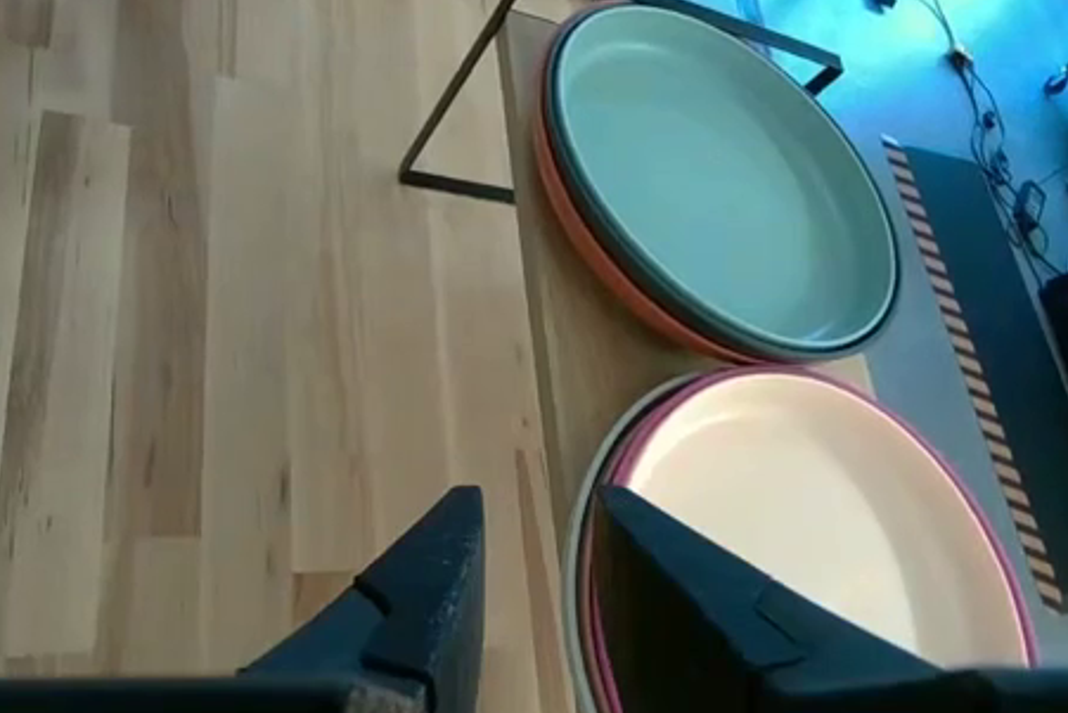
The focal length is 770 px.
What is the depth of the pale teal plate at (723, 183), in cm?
34.5
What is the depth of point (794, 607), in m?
0.07
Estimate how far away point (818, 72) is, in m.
0.46
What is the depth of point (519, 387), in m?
0.49
